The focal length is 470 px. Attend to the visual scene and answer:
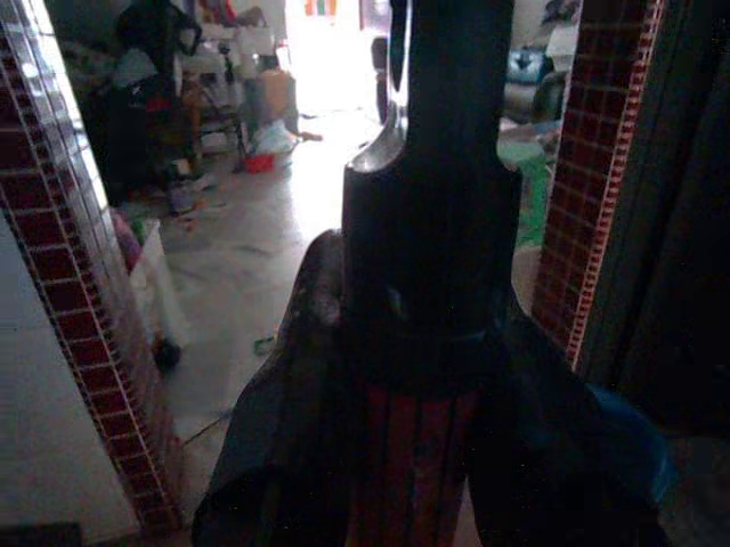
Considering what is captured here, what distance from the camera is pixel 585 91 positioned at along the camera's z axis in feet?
2.796

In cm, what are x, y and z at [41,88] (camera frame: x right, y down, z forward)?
(-40.2, -22.6, 56.7)

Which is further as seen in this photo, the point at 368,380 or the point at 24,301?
the point at 24,301

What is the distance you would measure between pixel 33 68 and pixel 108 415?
0.503m

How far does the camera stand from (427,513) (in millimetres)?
79

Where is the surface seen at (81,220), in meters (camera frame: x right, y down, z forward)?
(-0.395, -0.071, 0.633)

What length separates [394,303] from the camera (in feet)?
0.200

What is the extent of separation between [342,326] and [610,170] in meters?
0.884

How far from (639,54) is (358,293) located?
87.2 cm

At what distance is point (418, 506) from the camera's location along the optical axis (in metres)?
0.078

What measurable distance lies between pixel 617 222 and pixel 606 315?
0.667 ft

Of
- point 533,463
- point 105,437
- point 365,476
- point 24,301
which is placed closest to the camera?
point 533,463

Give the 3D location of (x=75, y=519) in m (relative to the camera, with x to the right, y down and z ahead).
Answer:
(-0.522, 0.439, 0.824)

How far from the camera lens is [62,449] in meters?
0.749

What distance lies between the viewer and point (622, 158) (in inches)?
31.63

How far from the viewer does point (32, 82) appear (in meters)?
0.544

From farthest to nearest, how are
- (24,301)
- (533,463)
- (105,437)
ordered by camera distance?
(105,437), (24,301), (533,463)

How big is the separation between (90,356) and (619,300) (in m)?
0.954

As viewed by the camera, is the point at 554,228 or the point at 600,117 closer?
the point at 600,117

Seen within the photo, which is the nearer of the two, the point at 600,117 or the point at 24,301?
the point at 24,301

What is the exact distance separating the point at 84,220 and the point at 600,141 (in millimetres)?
847

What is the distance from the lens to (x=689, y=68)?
0.728 metres

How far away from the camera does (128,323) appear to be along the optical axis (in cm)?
76.2
